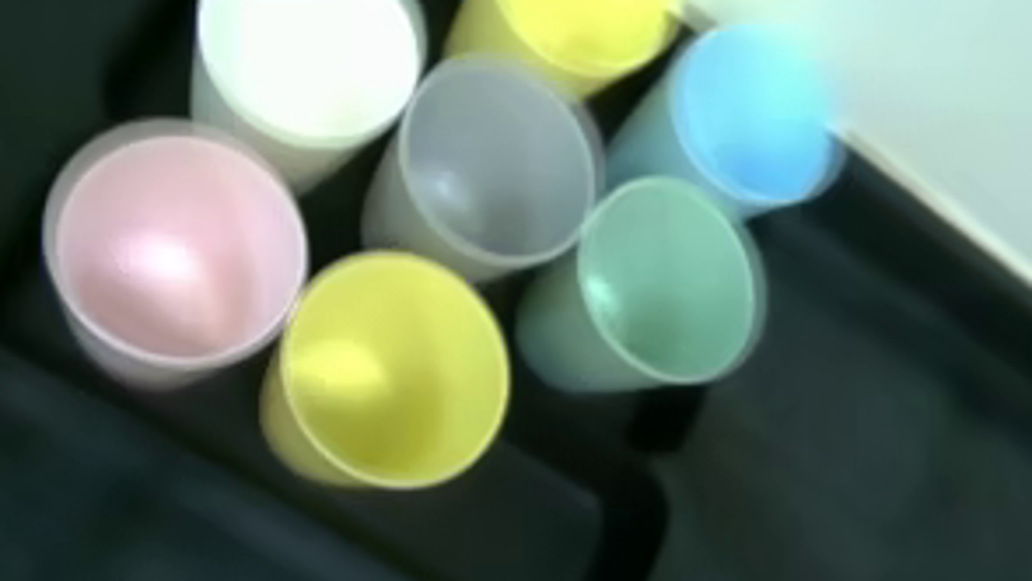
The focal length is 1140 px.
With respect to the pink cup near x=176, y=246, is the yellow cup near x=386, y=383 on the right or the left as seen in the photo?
right
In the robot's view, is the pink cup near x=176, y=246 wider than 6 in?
no
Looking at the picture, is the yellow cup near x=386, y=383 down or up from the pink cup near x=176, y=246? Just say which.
down
